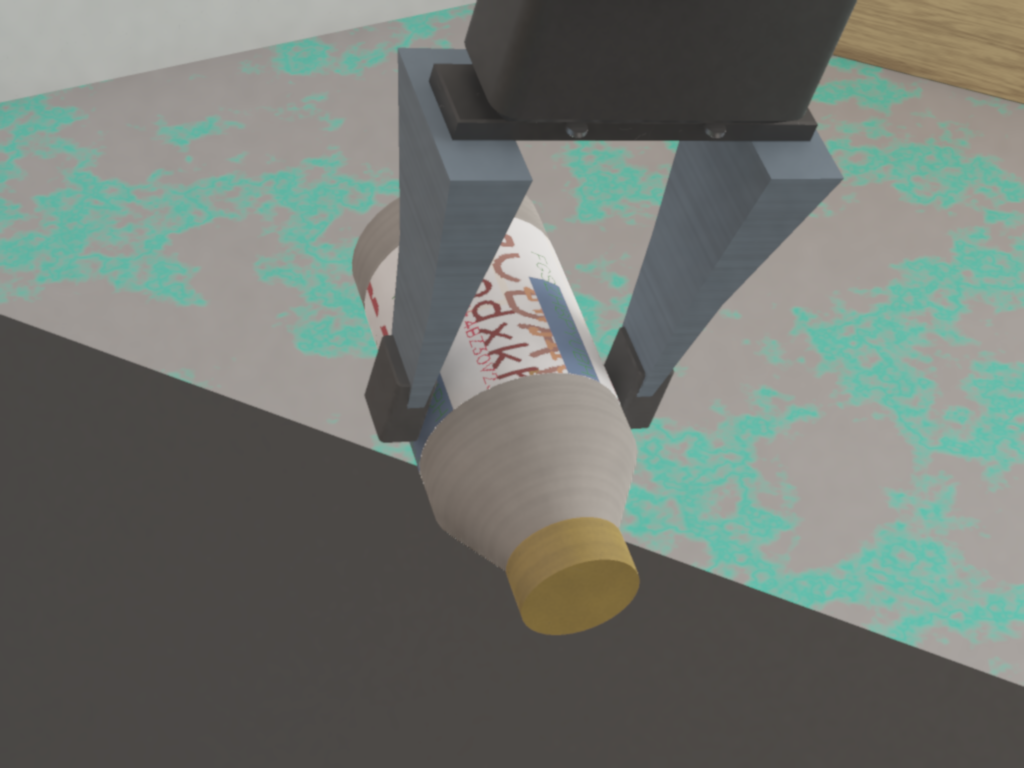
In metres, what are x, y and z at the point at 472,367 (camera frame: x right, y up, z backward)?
(-0.010, 0.004, -0.516)

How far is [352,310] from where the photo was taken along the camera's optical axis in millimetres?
2011

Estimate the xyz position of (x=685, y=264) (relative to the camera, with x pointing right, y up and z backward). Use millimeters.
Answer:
(42, 29, -507)

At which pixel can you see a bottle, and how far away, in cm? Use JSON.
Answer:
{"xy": [522, 430], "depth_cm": 50.3}

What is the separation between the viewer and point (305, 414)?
6.197ft

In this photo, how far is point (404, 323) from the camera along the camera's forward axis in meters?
0.50

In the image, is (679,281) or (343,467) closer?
(679,281)

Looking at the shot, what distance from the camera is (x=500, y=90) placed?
1.431 feet

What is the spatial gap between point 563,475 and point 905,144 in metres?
1.81

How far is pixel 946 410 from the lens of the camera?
74.50 inches

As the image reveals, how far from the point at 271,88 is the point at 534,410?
188.0 cm

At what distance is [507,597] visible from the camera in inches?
32.21

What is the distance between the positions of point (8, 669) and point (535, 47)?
44.9 centimetres

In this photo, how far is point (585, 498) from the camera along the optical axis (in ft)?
1.65

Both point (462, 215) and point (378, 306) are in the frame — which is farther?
point (378, 306)

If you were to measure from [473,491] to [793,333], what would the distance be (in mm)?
1503

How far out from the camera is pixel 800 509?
70.43 inches

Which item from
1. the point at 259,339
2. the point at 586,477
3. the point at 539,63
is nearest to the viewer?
the point at 539,63
